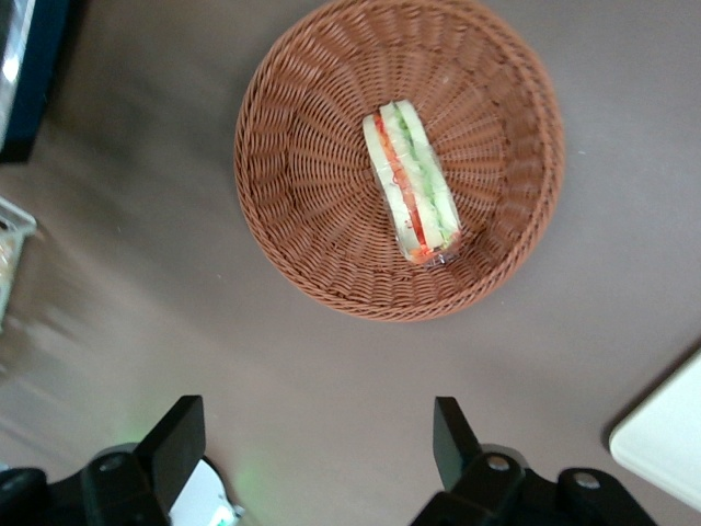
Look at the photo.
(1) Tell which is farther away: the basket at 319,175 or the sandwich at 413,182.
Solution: The basket is further.
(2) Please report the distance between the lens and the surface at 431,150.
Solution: Around 14.0 in.
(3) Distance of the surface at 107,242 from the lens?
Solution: It's about 20.5 in away.
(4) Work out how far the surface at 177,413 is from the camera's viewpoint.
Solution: It's about 5.3 in away.
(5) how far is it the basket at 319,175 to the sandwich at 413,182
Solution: Roughly 5.0 in in a straight line.
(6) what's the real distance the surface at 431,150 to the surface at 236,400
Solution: About 16.4 in, straight-line.
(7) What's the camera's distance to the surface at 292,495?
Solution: I'd say 24.2 in.
